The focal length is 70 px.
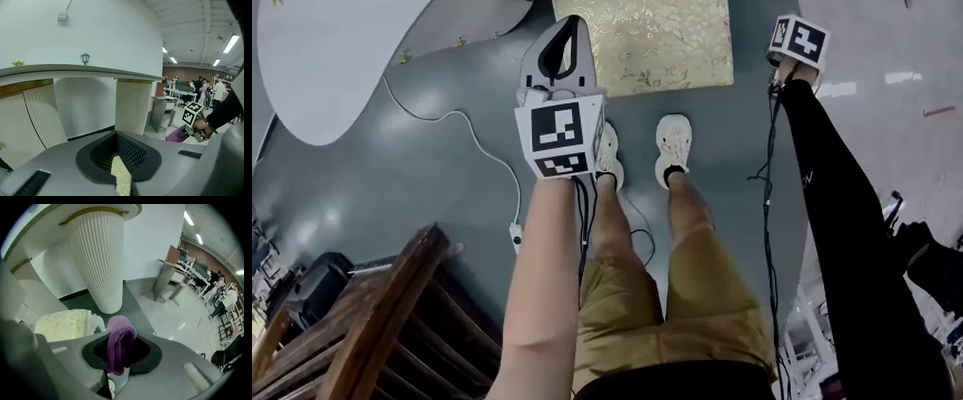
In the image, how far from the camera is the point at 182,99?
2.989 metres

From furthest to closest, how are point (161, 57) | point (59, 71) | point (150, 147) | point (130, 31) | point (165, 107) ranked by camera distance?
point (161, 57)
point (165, 107)
point (130, 31)
point (59, 71)
point (150, 147)

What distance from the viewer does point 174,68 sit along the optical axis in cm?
450.9

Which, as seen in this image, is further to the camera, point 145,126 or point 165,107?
point 145,126

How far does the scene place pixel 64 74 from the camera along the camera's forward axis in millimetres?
117

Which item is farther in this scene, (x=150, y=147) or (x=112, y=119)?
(x=112, y=119)

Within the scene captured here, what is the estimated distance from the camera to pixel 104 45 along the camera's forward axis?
605 mm

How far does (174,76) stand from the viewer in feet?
15.068

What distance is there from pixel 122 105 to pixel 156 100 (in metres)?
1.192

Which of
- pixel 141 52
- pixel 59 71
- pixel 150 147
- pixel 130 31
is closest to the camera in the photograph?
pixel 150 147

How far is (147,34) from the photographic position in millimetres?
950

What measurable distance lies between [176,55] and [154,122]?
4.573 metres

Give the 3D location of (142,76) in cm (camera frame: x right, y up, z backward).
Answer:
(9.2, 9.5, -30.4)

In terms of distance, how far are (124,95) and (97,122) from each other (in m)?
0.528

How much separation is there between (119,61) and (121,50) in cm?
12.9

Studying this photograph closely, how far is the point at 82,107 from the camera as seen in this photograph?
2.077 feet

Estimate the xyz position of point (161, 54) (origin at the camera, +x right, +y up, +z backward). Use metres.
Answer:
(0.922, 0.988, -1.361)

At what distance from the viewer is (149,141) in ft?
0.244

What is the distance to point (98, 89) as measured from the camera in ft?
2.280

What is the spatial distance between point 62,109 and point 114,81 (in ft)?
1.990

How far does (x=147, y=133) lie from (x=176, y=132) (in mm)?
1155

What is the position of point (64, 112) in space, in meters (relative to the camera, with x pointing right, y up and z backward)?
(-0.533, -0.137, -0.533)

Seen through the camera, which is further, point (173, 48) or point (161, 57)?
point (173, 48)
